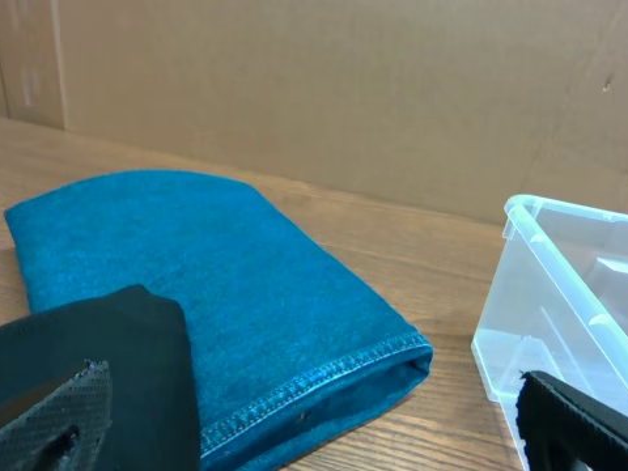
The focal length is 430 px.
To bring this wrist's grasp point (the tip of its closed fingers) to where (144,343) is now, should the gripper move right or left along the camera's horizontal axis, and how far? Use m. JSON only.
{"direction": "left", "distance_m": 0.081}

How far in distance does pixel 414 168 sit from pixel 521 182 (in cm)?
15.2

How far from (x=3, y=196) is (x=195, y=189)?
227mm

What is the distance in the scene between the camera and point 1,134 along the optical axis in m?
0.588

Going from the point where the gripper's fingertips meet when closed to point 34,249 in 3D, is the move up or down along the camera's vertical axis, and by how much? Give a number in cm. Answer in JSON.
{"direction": "up", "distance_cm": 2.4}

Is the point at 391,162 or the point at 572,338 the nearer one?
the point at 572,338

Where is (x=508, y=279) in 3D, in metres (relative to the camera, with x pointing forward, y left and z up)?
(0.312, -0.143, -0.032)

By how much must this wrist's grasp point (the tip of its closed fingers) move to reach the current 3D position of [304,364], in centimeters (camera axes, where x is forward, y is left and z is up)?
(15.6, 0.5, -4.2)

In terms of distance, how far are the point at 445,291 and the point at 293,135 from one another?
11.89 inches

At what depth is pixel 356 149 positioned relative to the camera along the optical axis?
60.0 cm

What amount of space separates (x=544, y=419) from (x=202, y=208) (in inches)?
13.15

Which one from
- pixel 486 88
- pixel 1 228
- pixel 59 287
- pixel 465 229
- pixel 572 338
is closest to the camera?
pixel 572 338

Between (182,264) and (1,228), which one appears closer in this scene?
(182,264)

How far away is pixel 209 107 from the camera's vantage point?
59.6 centimetres

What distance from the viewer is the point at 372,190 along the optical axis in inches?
24.61

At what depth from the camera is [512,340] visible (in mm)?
303

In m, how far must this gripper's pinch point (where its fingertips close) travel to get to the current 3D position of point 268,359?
0.162

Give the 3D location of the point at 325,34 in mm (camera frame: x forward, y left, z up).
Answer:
(536, -14, 254)

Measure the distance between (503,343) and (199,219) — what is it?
264 millimetres

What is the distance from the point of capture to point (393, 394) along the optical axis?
0.973 feet

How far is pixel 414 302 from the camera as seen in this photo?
0.419 m

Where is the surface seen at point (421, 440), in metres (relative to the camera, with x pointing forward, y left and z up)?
(0.284, -0.073, -0.138)

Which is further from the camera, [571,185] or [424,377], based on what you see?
[571,185]

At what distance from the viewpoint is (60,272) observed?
0.295 metres

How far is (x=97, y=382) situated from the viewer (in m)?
0.090

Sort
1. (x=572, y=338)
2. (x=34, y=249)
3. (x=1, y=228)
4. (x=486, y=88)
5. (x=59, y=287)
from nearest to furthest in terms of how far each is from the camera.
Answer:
(x=572, y=338) < (x=59, y=287) < (x=34, y=249) < (x=1, y=228) < (x=486, y=88)

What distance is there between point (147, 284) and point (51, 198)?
129 mm
